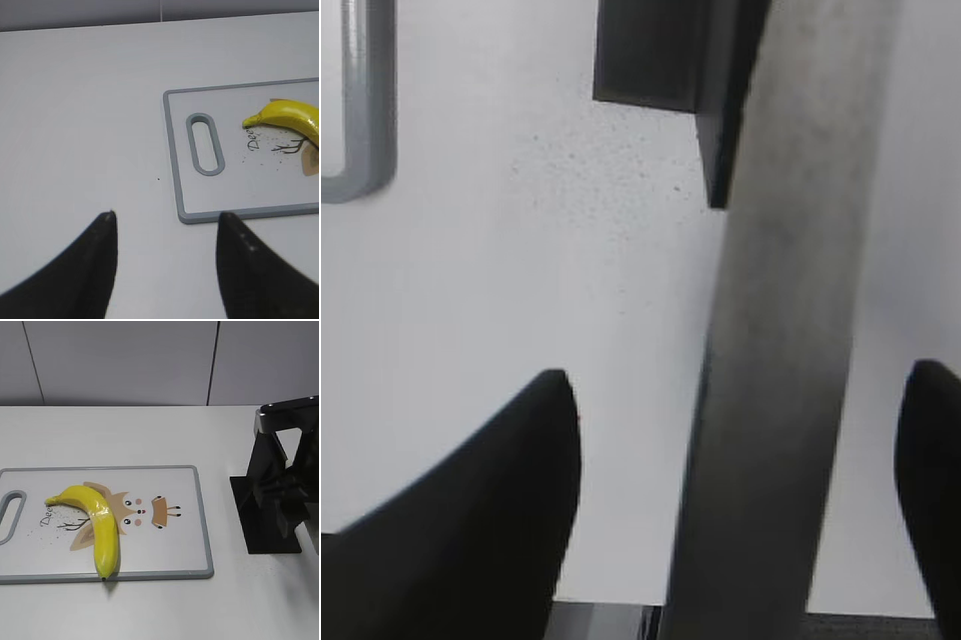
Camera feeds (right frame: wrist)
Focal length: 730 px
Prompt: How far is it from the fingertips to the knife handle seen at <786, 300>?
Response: The knife handle seen at <786, 300> is 0.042 metres away.

